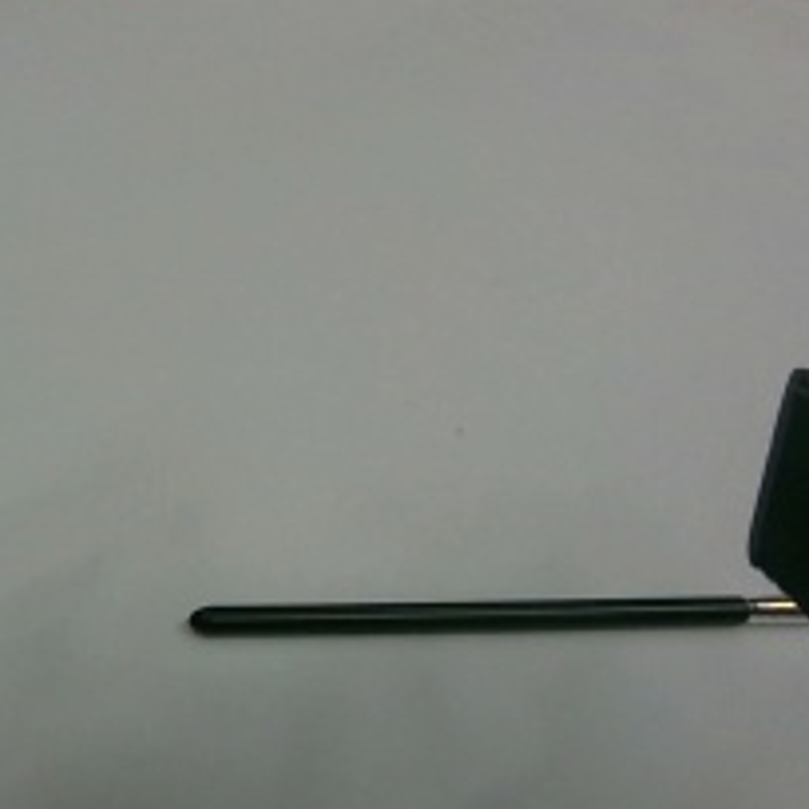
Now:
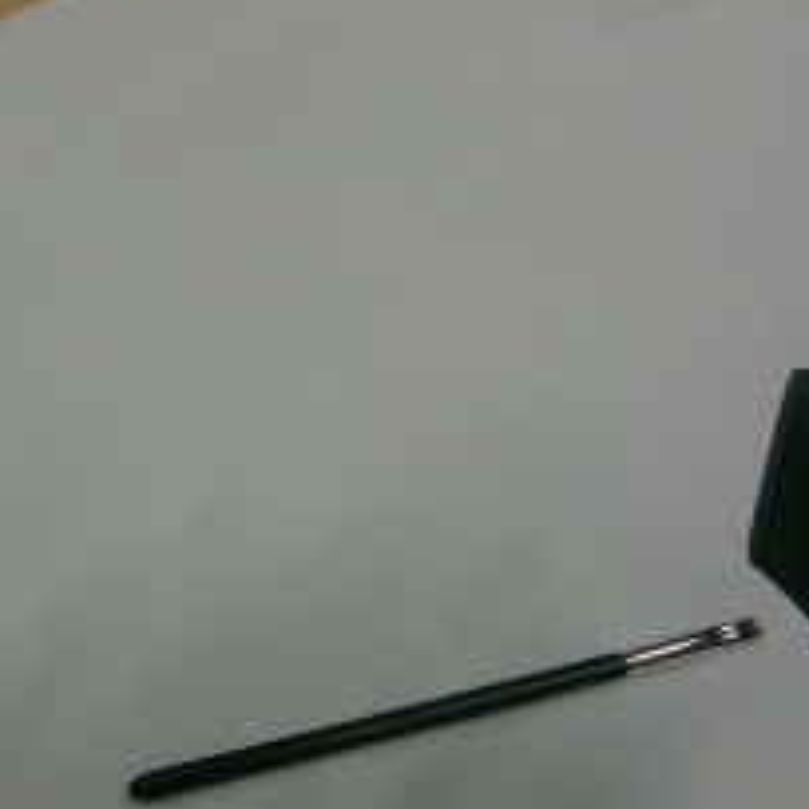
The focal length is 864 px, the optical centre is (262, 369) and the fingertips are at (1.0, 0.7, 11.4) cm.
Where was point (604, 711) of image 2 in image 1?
[709, 653]
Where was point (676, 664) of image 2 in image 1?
[790, 623]
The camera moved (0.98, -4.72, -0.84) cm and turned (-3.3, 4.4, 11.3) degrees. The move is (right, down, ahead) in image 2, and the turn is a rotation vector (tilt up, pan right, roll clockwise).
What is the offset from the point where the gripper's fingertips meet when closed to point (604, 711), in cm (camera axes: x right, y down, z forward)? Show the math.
In image 1: (709, 653)
Lens distortion: small
Corrected for the turn = (709, 653) rotated by (3.3, -4.4, -11.3) degrees = (662, 508)
Disparity in y = 508 - 711 = -203 px
Pixels from centre = 508 - 369 = 139 px
Depth = (focal length · move down - pixels from centre · move ahead) / disparity = (864 · (-4.72) - 139 · (-0.84)) / (-203) = (-4078.08 - (-116.76)) / (-203) = -3961.32 / (-203) = 19.5 cm
Right of the camera = (x - centre x) · depth / focal length = (604 - 262) · 19.5 / 864 = 7.7 cm
Down from the camera = (y - centre y) · depth / focal length = (711 - 369) · 19.5 / 864 = 7.7 cm
From the fingertips = (right, down, depth) - fingertips = (7.7, 7.7, 19.5) - (1.0, 0.7, 11.4) = (6.7, 7.0, 8.1) cm
Would the fingertips close on that exact spot? no
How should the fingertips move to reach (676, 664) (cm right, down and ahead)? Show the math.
In image 1: (790, 623)
Lens distortion: small
Corrected for the turn = (790, 623) rotated by (3.3, -4.4, -11.3) degrees = (730, 465)
Disparity in y = 465 - 664 = -199 px
Pixels from centre = 465 - 369 = 96 px
Depth = (focal length · move down - pixels from centre · move ahead) / disparity = (864 · (-4.72) - 96 · (-0.84)) / (-199) = (-4078.08 - (-80.64)) / (-199) = -3997.44 / (-199) = 20.1 cm
Right of the camera = (x - centre x) · depth / focal length = (676 - 262) · 20.1 / 864 = 9.6 cm
Down from the camera = (y - centre y) · depth / focal length = (664 - 369) · 20.1 / 864 = 6.9 cm
From the fingertips = (right, down, depth) - fingertips = (9.6, 6.9, 20.1) - (1.0, 0.7, 11.4) = (8.6, 6.2, 8.7) cm
Would the fingertips close on that exact spot? no
